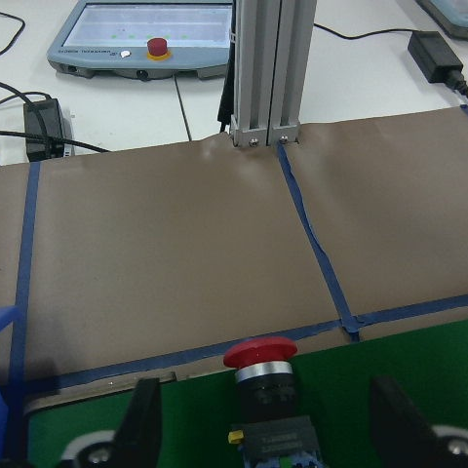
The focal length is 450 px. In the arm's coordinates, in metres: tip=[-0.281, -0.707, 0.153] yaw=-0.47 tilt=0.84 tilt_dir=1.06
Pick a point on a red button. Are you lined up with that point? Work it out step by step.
Red button: at (261, 356)
Spot straight below the gripper: (250, 458)
Offset right in the picture: about 0.007 m
Offset up in the picture: about 0.050 m
Picture right, in the arm's axes = (cos(yaw), sin(yaw)) = (cos(-0.47), sin(-0.47)) = (0.892, -0.453)
Picture up, in the arm's axes = (-sin(yaw), cos(yaw)) = (0.453, 0.892)
Move = offset right * picture right + offset up * picture up = 0.007 * (0.892, -0.453) + 0.050 * (0.453, 0.892) = (0.029, 0.041) m
Goal = tip + move = (-0.281, -0.707) + (0.029, 0.041) = (-0.252, -0.666) m
Distance to move = sqrt(0.029^2 + 0.041^2) = 0.050 m
Lined up (within 0.02 m)? 0.050 >= 0.02, so no
